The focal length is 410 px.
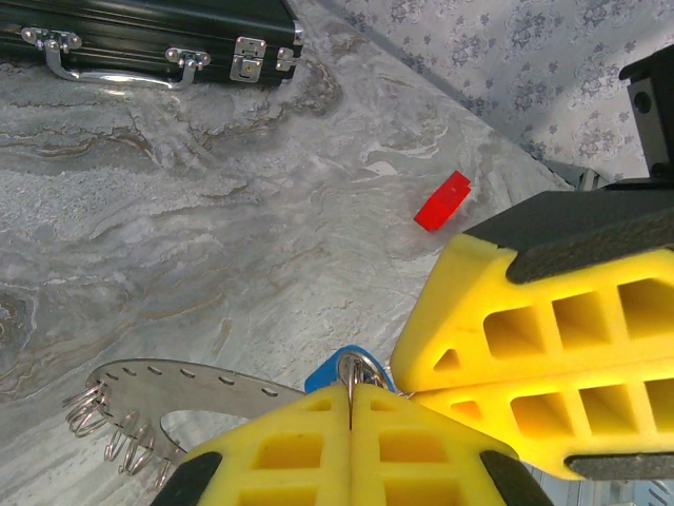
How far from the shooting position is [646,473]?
0.262 ft

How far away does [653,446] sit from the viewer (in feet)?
0.256

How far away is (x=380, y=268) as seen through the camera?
33.3 centimetres

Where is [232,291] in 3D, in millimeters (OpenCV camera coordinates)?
(-72, 25, 271)

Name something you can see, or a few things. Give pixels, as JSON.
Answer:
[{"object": "flat silvery toothed keyring", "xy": [159, 385]}]

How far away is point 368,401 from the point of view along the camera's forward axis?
82 millimetres

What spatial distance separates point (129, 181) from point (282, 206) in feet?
0.367

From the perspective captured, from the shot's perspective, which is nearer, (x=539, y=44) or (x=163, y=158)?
(x=163, y=158)

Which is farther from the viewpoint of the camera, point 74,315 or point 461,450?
point 74,315

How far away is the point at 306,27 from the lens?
0.524 m

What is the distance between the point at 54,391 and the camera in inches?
7.97

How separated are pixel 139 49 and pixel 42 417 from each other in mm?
275

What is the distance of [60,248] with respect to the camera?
24.4 cm

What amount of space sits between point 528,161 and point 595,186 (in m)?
0.124

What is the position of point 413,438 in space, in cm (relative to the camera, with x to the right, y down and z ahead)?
(1.2, 3.2, 7.2)

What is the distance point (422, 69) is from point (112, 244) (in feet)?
1.810

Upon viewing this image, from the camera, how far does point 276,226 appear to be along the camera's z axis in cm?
31.7

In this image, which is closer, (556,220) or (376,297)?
(556,220)
